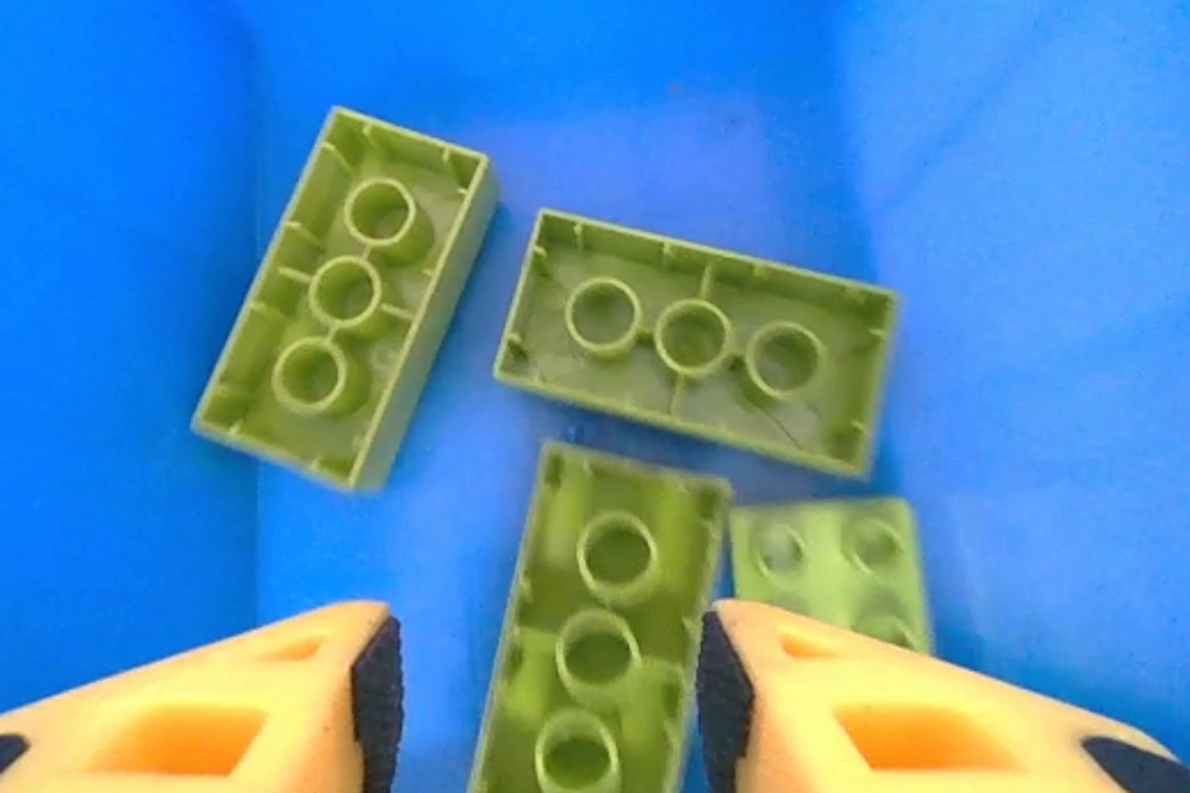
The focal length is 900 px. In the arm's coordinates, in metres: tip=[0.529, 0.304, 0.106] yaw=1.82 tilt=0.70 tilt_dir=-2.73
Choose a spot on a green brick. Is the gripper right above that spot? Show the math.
Green brick: pixel (596, 681)
Spot straight below the gripper: (594, 600)
Error right in the picture ≈ 0.000 m
Error up in the picture ≈ -0.012 m
Picture right, in the arm's axes = (cos(yaw), sin(yaw)) = (cos(1.82), sin(1.82)) = (-0.247, 0.969)
Picture up, in the arm's axes = (-sin(yaw), cos(yaw)) = (-0.969, -0.247)
Move = error right * picture right + error up * picture up = 0.000 * (-0.247, 0.969) + (-0.012) * (-0.969, -0.247) = (0.012, 0.003) m
Goal = tip + move = (0.529, 0.304) + (0.012, 0.003) = (0.541, 0.307) m
Length of the move = sqrt(0.012^2 + 0.003^2) = 0.012 m
Lined up (within 0.02 m)? 0.012 < 0.02, so yes
